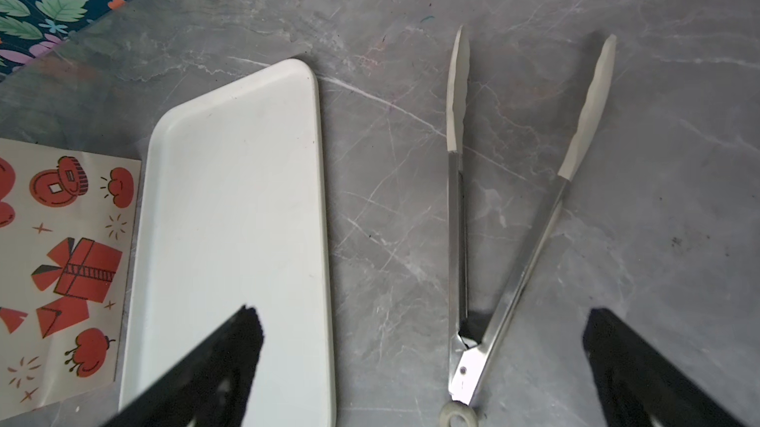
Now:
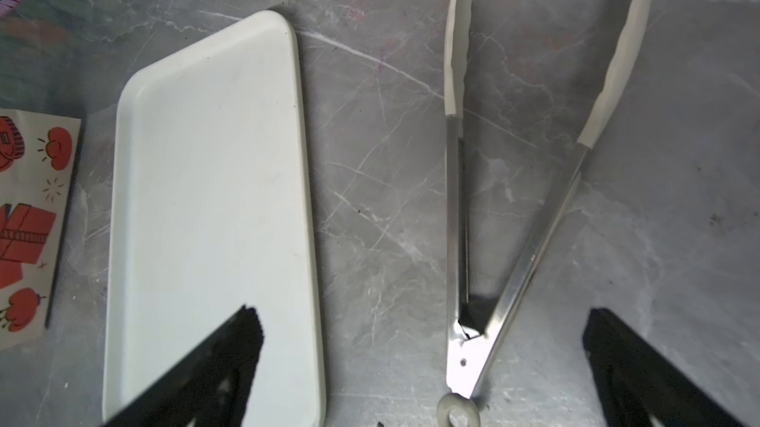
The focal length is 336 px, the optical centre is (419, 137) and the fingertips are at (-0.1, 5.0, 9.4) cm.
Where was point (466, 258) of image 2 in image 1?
[466, 277]
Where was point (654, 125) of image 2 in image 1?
[622, 162]
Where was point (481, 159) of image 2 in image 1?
[478, 189]
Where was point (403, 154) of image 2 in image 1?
[410, 185]
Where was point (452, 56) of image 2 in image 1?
[453, 101]
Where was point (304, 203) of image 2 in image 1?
[320, 228]
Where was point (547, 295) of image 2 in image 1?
[537, 310]
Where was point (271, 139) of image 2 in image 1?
[291, 171]
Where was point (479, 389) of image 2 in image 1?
[477, 397]
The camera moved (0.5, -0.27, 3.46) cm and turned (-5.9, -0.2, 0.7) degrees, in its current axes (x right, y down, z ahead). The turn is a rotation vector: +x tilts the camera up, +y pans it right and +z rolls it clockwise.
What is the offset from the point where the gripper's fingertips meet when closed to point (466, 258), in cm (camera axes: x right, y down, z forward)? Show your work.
Same point in image 1: (466, 277)
Lens distortion: small
Without the rotation = (466, 277) rotated by (5.9, 0.2, -0.7) degrees = (467, 237)
Disparity in y = 237 − 258 = -21 px
Pixels from centre = 237 − 137 = 100 px
Depth = (focal length × move down − pixels from centre × move ahead) ÷ disparity = (336 × (-0.27) − 100 × 3.46) ÷ (-21) = (-90.72 − 346) ÷ (-21) = -436.72 ÷ (-21) = 20.8 cm
Right of the camera ≈ 2.9 cm
Down from the camera ≈ 7.1 cm
From the fingertips = (right, down, depth) − fingertips = (2.9, 7.1, 20.8) − (-0.1, 5.0, 9.4) = (3.0, 2.1, 11.4) cm
Is that point where the fingertips would close? no
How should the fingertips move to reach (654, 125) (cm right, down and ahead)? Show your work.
Same point in image 1: (622, 162)
Lens distortion: small
Without the rotation = (622, 162) rotated by (5.9, 0.2, -0.7) degrees = (623, 125)
Disparity in x = 623 − 654 = -31 px
Pixels from centre = 623 − 419 = 204 px
Depth = (focal length × move right − pixels from centre × move ahead) ÷ disparity = (336 × 0.5 − 204 × 3.46) ÷ (-31) = (168 − 705.84) ÷ (-31) = -537.84 ÷ (-31) = 17.3 cm
Right of the camera = (x − centre x) × depth ÷ focal length = (654 − 419) × 17.3 ÷ 336 = 12.1 cm
Down from the camera = (y − centre y) × depth ÷ focal length = (125 − 137) × 17.3 ÷ 336 = -0.6 cm
From the fingertips = (right, down, depth) − fingertips = (12.1, -0.6, 17.3) − (-0.1, 5.0, 9.4) = (12.2, -5.6, 7.9) cm
Is that point where the fingertips would close? no
